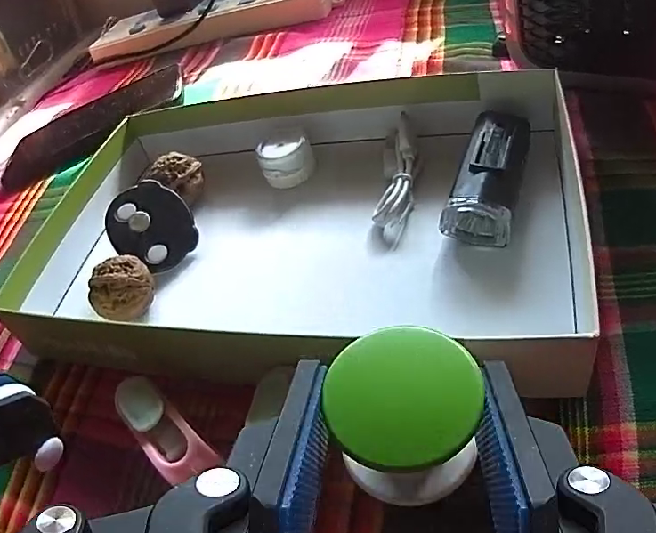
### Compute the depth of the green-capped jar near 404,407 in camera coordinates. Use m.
0.104 m

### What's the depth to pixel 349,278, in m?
0.215 m

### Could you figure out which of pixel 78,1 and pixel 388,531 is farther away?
pixel 78,1

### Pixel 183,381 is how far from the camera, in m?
0.204 m

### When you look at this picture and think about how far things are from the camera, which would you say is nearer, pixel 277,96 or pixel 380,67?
pixel 277,96

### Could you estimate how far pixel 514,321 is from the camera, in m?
0.181 m

